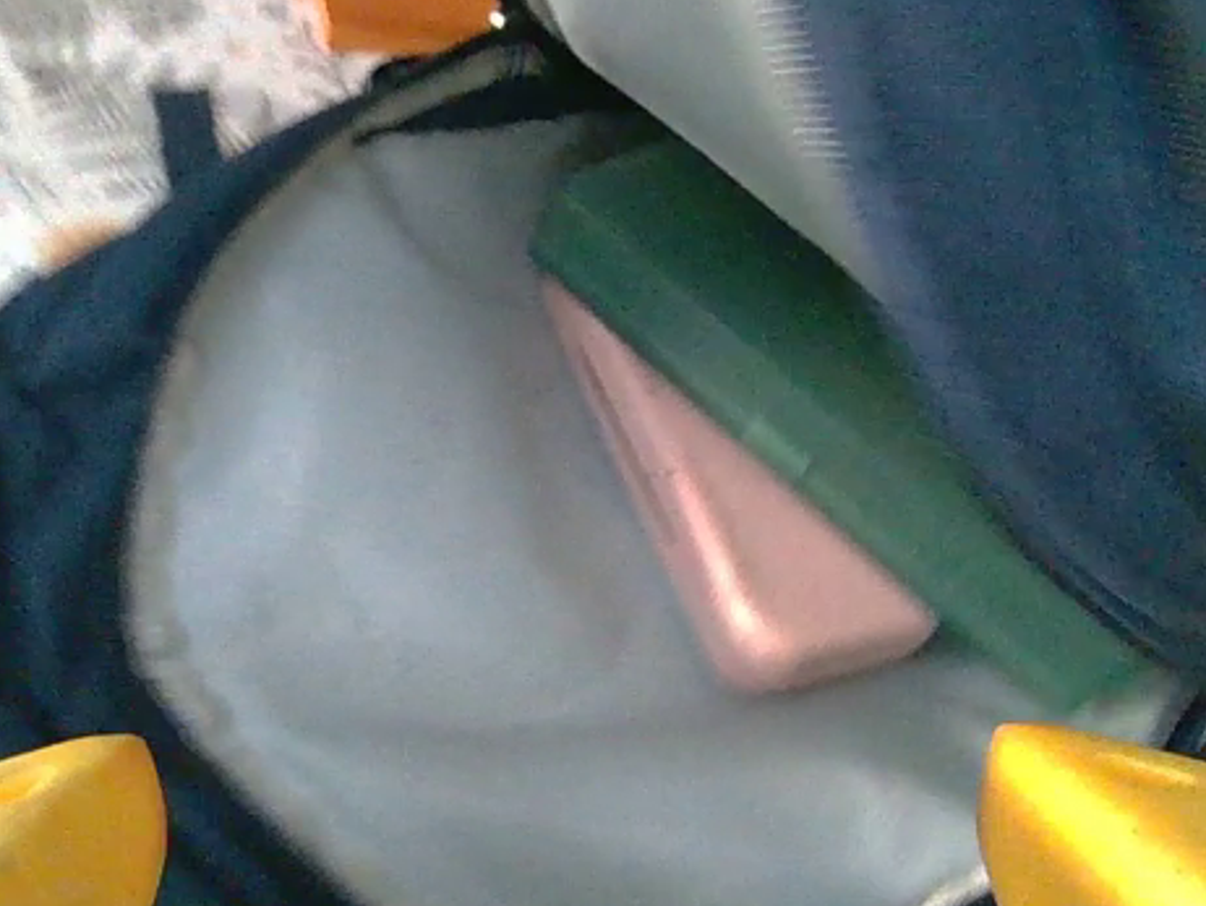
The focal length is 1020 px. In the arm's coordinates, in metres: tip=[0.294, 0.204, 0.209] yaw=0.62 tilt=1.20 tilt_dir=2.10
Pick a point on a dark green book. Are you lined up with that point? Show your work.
Dark green book: at (813, 398)
Where the gripper would land if lowered vertically: below the image
Gap right in the image ≈ 0.088 m
Gap up in the image ≈ 0.142 m
Image right, in the arm's axes = (cos(yaw), sin(yaw)) = (cos(0.62), sin(0.62)) = (0.814, 0.581)
Image up, in the arm's axes = (-sin(yaw), cos(yaw)) = (-0.581, 0.814)
Move = gap right * image right + gap up * image up = 0.088 * (0.814, 0.581) + 0.142 * (-0.581, 0.814) = (-0.011, 0.167) m
Target = tip + move = (0.294, 0.204) + (-0.011, 0.167) = (0.283, 0.371) m
Distance to move = sqrt((-0.011)^2 + 0.167^2) = 0.167 m
Lined up (within 0.02 m)? 0.167 >= 0.02, so no
